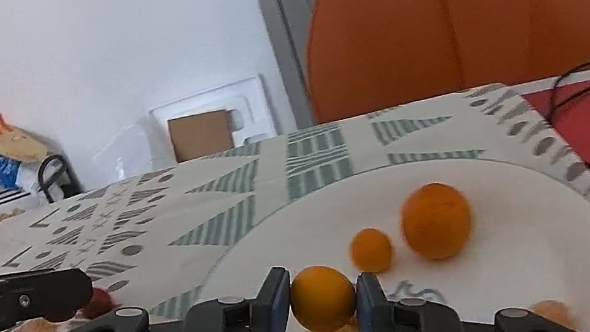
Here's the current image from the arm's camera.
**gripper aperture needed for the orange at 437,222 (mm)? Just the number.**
38

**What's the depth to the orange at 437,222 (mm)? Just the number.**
239

